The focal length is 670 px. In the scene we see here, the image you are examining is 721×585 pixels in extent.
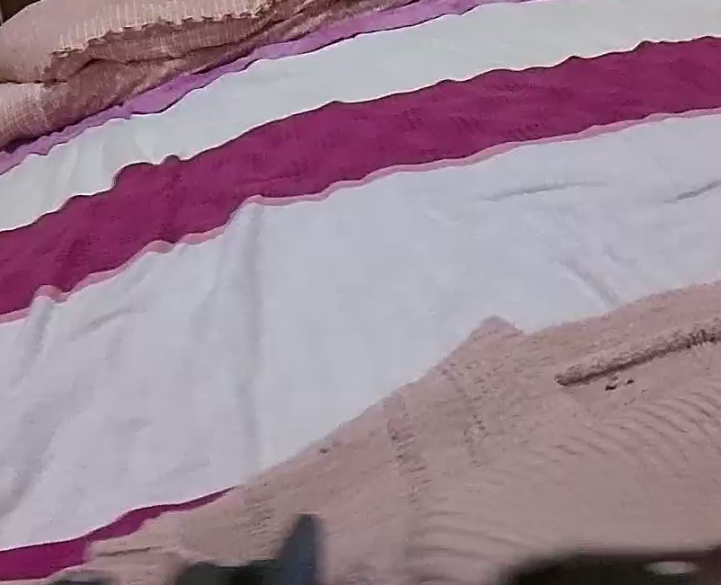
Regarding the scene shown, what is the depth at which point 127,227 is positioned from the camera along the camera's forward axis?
1.394ft

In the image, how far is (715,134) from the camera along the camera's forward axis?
0.346 metres

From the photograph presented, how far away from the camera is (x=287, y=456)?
21.8 centimetres

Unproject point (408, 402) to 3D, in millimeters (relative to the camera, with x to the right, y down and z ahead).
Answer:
(15, 34, 209)

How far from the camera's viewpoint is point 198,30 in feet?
2.790

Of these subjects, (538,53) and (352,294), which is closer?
(352,294)

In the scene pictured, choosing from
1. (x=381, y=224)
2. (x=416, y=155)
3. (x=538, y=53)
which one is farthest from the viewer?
(x=538, y=53)

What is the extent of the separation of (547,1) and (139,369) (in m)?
0.696

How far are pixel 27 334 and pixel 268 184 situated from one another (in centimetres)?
17.2

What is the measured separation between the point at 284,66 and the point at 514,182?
454mm

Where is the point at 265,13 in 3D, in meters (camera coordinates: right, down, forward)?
(-0.129, -0.384, 0.860)

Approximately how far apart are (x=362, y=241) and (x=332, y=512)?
16.6 centimetres

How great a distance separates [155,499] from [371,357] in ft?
0.310

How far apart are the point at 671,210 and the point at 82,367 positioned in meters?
0.281

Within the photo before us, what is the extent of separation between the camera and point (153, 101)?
787mm

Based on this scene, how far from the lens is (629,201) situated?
0.990ft

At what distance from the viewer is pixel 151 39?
2.779 ft

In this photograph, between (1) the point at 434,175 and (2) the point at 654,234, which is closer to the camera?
(2) the point at 654,234

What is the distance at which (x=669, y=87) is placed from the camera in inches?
17.02

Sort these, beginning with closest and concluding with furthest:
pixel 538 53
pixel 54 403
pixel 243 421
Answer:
pixel 243 421 → pixel 54 403 → pixel 538 53

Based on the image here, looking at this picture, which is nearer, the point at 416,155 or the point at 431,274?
the point at 431,274

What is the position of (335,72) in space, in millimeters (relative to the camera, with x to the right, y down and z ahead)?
(-25, -218, 641)

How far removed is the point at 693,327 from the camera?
0.211 meters
